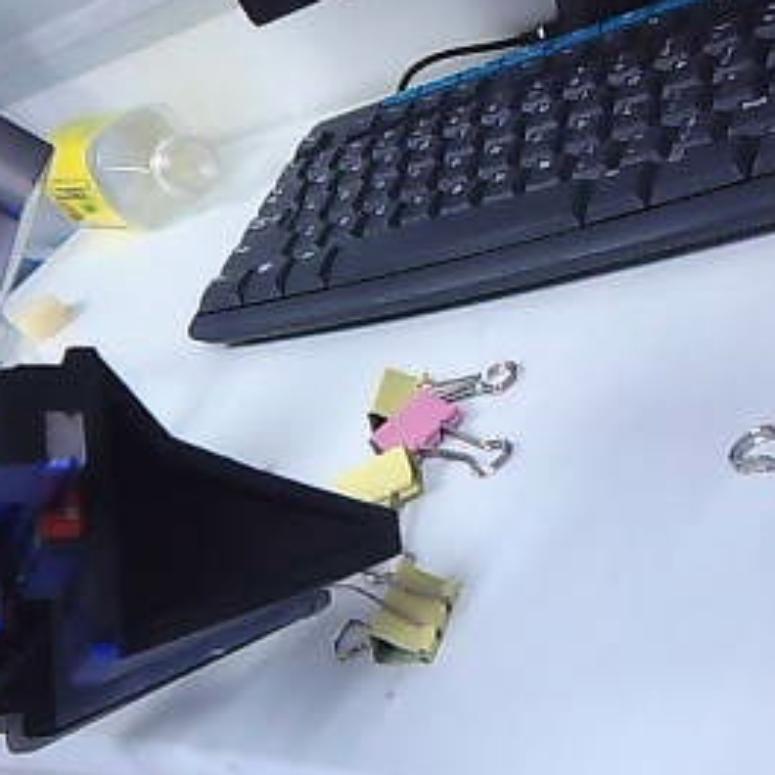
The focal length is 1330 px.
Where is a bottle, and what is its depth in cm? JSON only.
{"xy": [127, 168], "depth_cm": 71.8}
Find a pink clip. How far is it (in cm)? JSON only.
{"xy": [421, 424], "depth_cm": 40.6}
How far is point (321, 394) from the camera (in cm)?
47.4
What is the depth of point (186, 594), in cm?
27.7
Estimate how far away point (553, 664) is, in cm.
30.3
